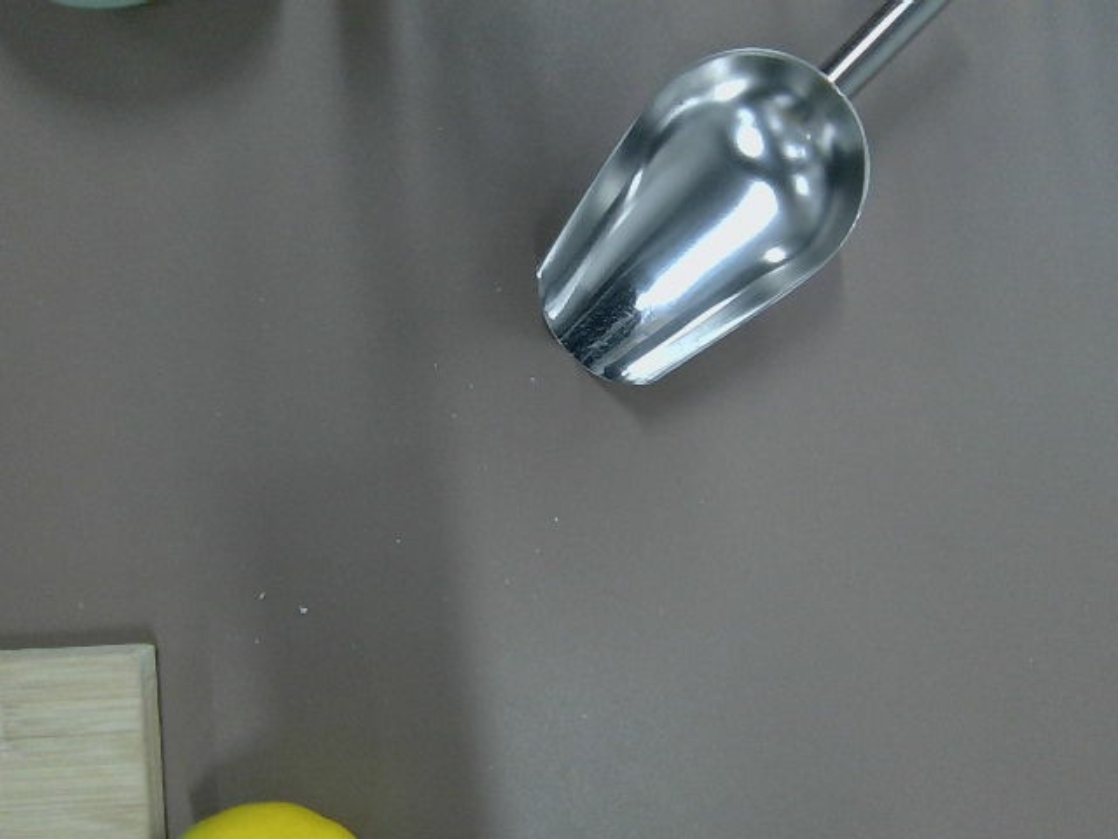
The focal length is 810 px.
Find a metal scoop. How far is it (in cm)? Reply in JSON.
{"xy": [710, 210], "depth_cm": 33.5}
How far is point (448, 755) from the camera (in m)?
0.356
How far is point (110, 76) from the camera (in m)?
0.369
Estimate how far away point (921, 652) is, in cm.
35.6
